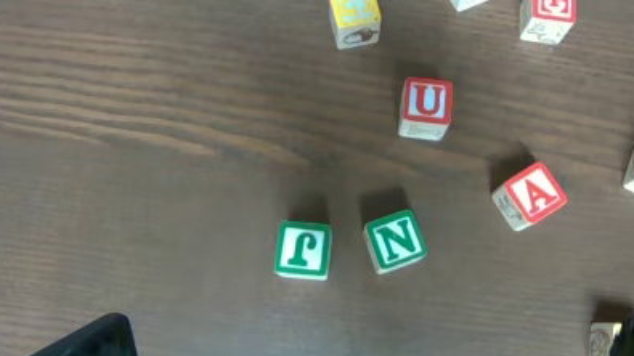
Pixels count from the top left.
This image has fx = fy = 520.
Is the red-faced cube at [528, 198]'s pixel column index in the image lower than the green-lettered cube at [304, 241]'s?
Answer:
no
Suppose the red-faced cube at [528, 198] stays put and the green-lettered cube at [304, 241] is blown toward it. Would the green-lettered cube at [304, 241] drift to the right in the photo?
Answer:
yes
